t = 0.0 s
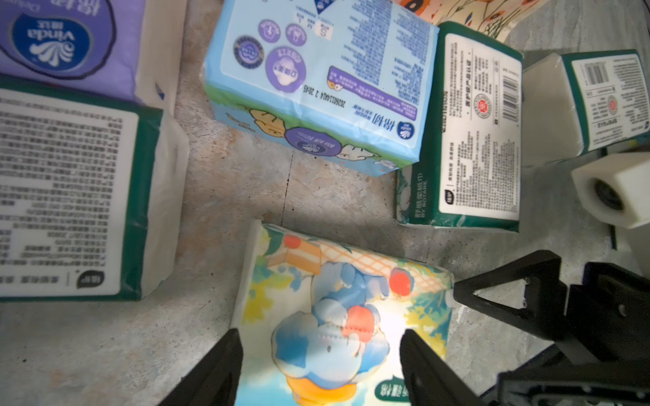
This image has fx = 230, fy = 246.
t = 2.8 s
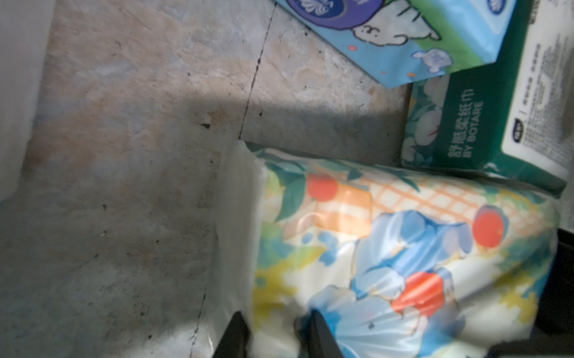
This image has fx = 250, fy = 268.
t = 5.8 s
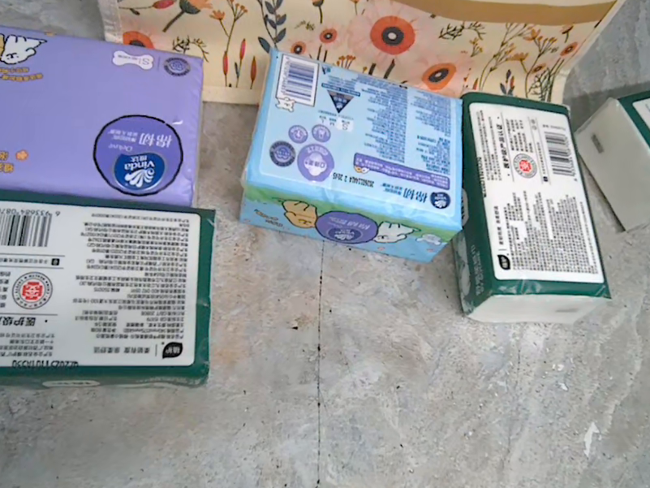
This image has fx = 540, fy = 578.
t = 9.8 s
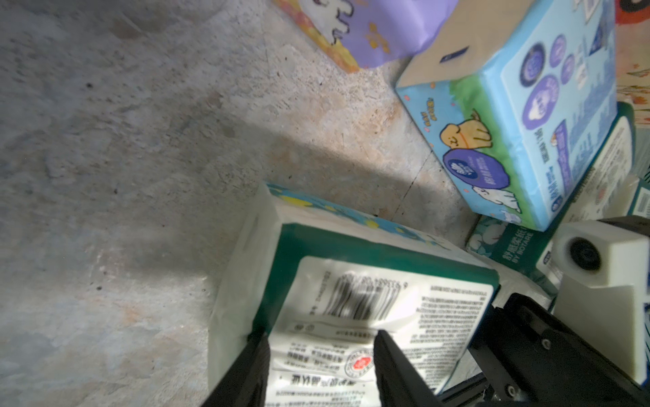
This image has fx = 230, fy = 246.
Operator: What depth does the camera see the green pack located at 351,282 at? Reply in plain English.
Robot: I'd say 0.091 metres.
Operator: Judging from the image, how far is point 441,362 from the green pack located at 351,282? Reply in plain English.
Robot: 0.084 metres or so.
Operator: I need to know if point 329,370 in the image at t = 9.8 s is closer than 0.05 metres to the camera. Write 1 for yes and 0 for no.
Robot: 0
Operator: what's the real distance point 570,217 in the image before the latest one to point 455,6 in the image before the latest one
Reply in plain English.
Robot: approx 0.151 metres
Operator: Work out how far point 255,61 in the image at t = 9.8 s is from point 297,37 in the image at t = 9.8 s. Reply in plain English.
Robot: 0.023 metres
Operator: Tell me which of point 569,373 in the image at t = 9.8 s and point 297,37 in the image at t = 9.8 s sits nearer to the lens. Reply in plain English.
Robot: Point 297,37 in the image at t = 9.8 s is closer.
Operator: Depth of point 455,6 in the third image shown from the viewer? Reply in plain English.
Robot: Roughly 0.360 metres from the viewpoint.
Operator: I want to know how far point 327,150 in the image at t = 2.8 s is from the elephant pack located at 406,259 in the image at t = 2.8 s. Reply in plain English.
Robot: Somewhere around 0.058 metres.
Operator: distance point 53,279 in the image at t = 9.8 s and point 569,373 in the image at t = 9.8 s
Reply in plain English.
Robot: About 0.259 metres apart.
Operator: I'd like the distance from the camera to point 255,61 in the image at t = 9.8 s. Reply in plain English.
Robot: Close to 0.103 metres.
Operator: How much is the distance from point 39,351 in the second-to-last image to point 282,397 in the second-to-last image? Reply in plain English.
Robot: Best guess: 0.134 metres.
